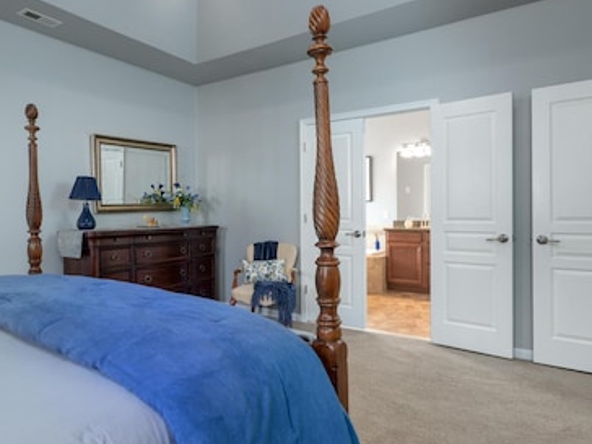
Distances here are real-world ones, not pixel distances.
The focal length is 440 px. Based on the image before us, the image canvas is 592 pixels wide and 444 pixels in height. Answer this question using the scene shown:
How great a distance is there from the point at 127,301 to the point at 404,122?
6.44 metres

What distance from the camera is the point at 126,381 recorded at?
3.34 ft

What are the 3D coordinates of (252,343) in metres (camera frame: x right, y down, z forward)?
(-0.13, 0.35, 1.26)

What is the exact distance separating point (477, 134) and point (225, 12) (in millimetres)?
2608

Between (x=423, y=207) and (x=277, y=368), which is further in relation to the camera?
(x=423, y=207)

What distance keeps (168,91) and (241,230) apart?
179 cm

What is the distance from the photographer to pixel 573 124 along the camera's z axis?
11.1 feet

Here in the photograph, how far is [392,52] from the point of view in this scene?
4.14 m

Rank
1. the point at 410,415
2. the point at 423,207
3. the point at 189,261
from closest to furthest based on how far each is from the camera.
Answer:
the point at 410,415 → the point at 189,261 → the point at 423,207

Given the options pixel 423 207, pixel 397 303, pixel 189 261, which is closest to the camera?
pixel 189 261

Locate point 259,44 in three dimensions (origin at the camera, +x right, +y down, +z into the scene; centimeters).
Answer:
(-36, -166, 406)

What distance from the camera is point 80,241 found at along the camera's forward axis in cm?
360

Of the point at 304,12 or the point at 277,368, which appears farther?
the point at 304,12

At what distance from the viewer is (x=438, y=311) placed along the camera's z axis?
3.92m

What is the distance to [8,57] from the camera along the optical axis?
11.1ft

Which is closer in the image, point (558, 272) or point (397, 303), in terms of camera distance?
point (558, 272)

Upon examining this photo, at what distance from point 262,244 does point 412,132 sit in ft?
12.4

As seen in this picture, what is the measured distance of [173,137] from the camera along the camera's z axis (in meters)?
4.96

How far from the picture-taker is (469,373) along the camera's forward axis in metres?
3.32

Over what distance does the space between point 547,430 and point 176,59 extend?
4168 mm

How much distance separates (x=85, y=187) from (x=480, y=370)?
3.50 meters

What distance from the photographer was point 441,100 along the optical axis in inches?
155

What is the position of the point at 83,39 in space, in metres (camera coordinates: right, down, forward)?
(-1.94, -1.65, 3.79)
